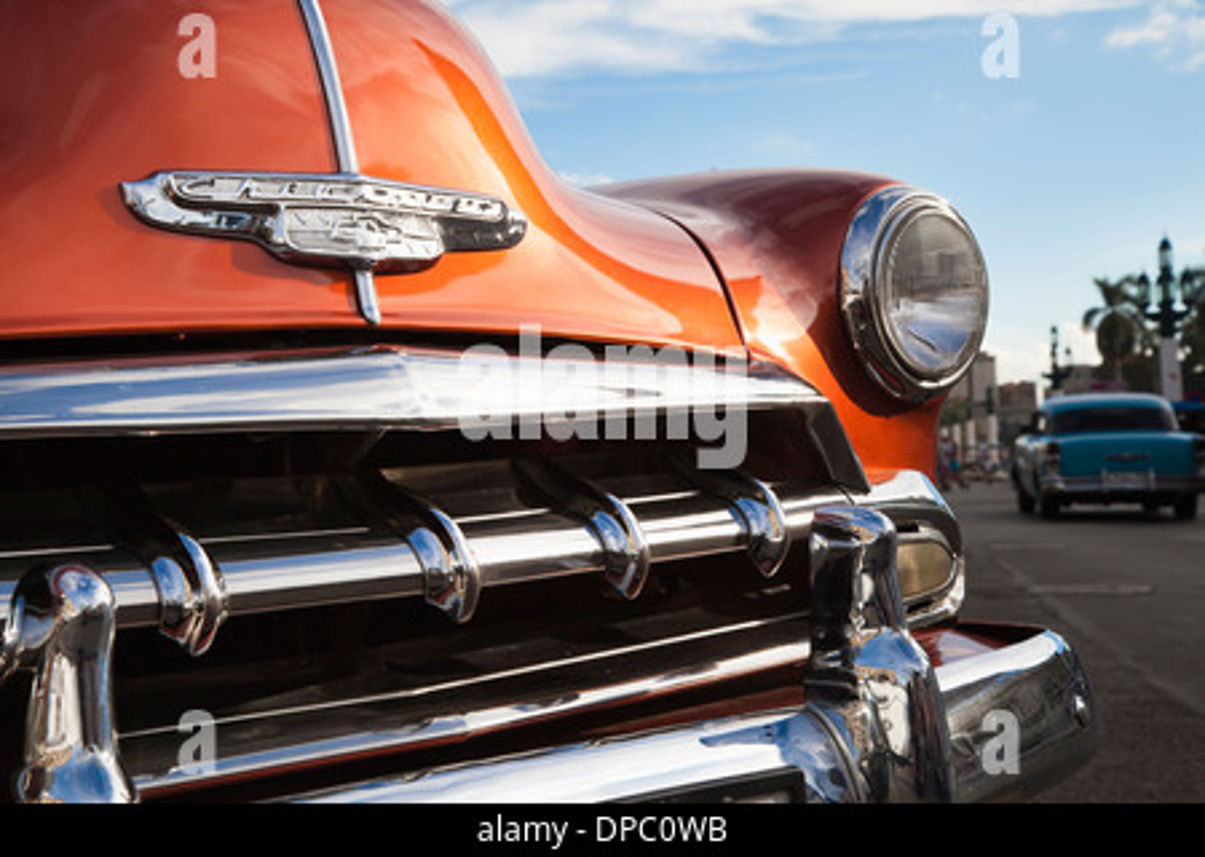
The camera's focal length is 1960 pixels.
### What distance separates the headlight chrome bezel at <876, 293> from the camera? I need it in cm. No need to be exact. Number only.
190

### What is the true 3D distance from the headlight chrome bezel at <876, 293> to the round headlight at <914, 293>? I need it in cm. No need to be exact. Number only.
4

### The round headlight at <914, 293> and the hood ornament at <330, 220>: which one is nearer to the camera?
hood ornament

